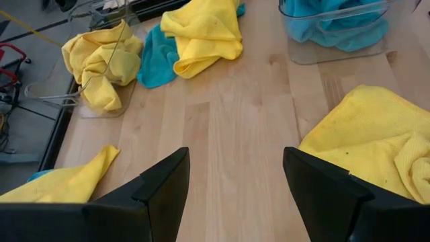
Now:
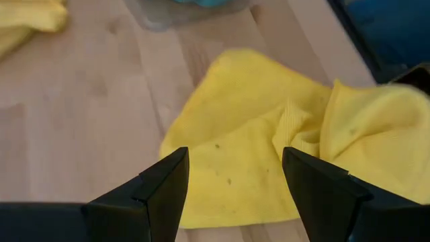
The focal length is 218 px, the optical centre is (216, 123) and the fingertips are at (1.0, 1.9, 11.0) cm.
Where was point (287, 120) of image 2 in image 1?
[412, 146]
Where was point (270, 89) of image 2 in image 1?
[397, 120]
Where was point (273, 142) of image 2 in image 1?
[395, 160]
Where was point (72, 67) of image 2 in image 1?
[241, 83]
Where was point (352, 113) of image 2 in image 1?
out of view
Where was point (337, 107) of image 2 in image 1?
out of view
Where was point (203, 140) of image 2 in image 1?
[334, 147]
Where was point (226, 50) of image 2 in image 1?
[361, 85]
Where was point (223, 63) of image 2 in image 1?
[356, 95]
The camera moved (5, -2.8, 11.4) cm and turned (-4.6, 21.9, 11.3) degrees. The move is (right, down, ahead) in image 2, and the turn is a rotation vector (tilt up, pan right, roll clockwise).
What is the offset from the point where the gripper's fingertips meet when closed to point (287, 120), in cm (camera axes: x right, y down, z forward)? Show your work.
Same point in image 1: (412, 146)
Lens distortion: small
Corrected for the turn = (412, 146) rotated by (4.6, -21.9, -11.3) degrees = (295, 102)
Disparity in y = 102 - 120 = -18 px
Pixels from centre = 102 - 123 = -21 px
Depth = (focal length * move down - pixels from centre * move ahead) / disparity = (218 * (-2.8) - (-21) * 11.4) / (-18) = (-610.4 - (-239.4)) / (-18) = -371 / (-18) = 20.6 cm
Right of the camera = (x - centre x) * depth / focal length = (287 - 216) * 20.6 / 218 = 6.7 cm
Down from the camera = (y - centre y) * depth / focal length = (120 - 123) * 20.6 / 218 = -0.3 cm
From the fingertips = (right, down, depth) - fingertips = (6.7, -0.3, 20.6) - (1.0, 1.9, 11.0) = (5.7, -2.2, 9.6) cm
Between the fingers? no
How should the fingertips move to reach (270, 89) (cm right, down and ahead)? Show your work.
Same point in image 1: (397, 120)
Lens distortion: small, but the shift is too small to rely on once the turn is undone
Depth by eye ≈ 22.4 cm
Right of the camera = (x - centre x) * depth / focal length = (270 - 216) * 22.4 / 218 = 5.5 cm
Down from the camera = (y - centre y) * depth / focal length = (89 - 123) * 22.4 / 218 = -3.5 cm
From the fingertips = (right, down, depth) - fingertips = (5.5, -3.5, 22.4) - (1.0, 1.9, 11.0) = (4.5, -5.4, 11.4) cm
Between the fingers? no
